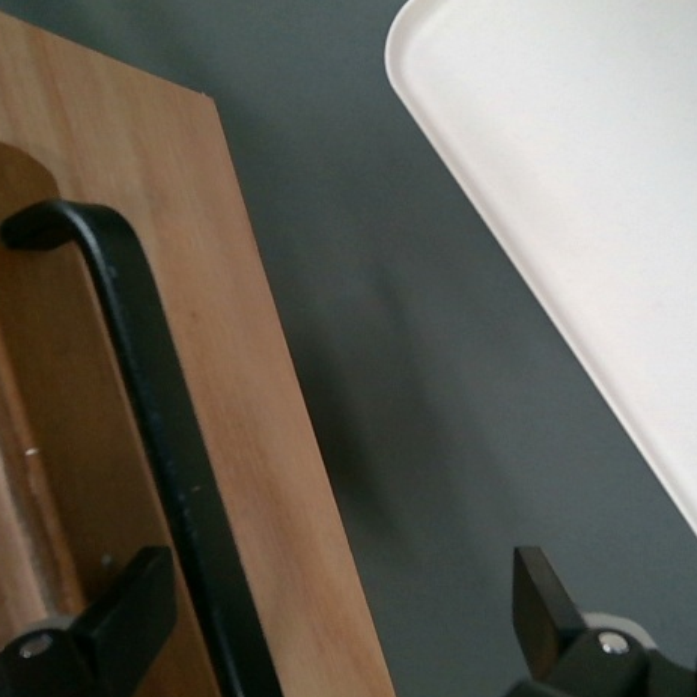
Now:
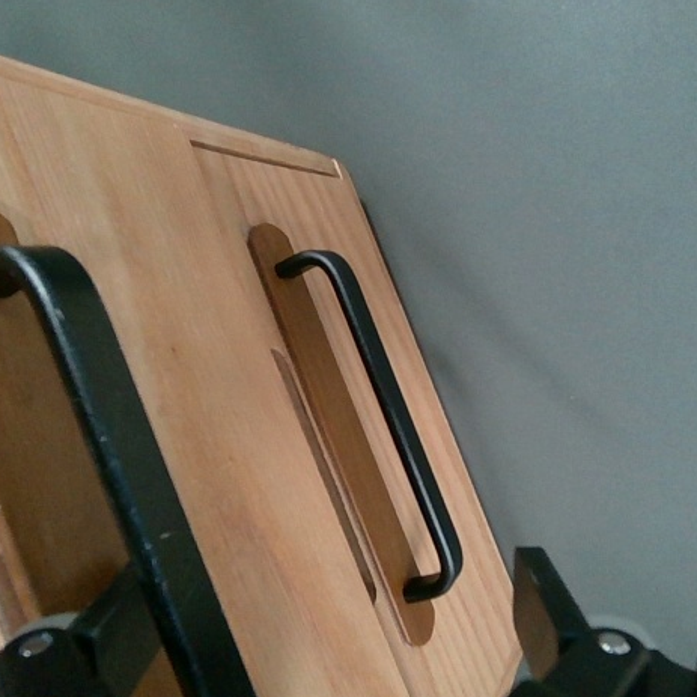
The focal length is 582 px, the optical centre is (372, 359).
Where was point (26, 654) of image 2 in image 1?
on the gripper
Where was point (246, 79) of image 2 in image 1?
hidden
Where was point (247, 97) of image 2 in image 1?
hidden
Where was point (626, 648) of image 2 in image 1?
on the gripper
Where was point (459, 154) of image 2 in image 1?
hidden
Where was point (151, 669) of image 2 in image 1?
on the gripper
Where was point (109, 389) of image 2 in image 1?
on the gripper
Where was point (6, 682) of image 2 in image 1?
on the gripper
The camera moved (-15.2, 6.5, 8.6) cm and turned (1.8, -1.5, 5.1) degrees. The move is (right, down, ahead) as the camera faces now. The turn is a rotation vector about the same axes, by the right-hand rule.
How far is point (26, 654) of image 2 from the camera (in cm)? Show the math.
Same point in image 1: it moves with the camera, so can't triangulate
Depth ≈ 9.7 cm
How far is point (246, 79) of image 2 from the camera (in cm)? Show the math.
Same point in image 1: hidden, so can't triangulate
Depth ≈ 40.8 cm
